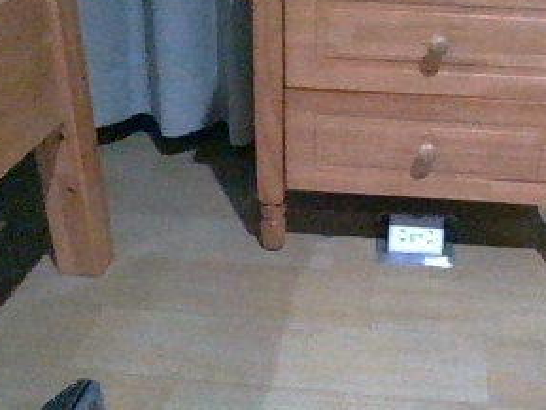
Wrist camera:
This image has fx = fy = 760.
[request] Identify the one closer to the camera: the spot at (378,119) or the spot at (446,240).
[reply] The spot at (378,119).
[request] How far away does the spot at (401,246) sit from the point where this was shot? A rough figure will do.
[reply] 43 inches.
[request] Depth to the spot at (291,163), please. A rough figure will do.
[reply] 40 inches.
